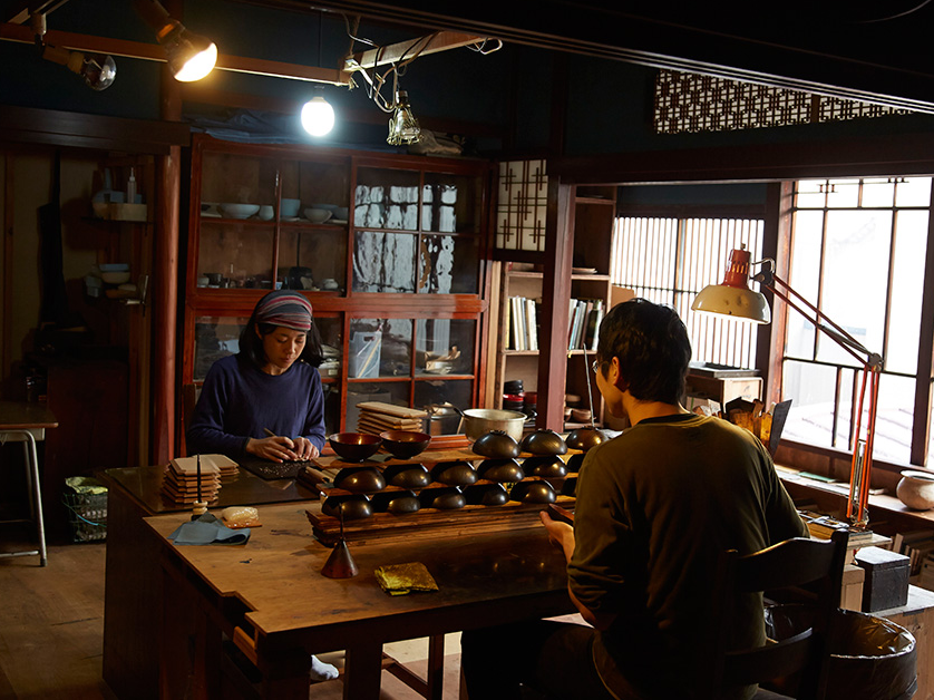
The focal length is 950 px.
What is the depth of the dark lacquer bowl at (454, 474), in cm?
289.6
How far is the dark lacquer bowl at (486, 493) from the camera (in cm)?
293.8
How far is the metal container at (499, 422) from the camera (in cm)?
379.5
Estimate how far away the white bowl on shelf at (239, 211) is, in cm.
562.5
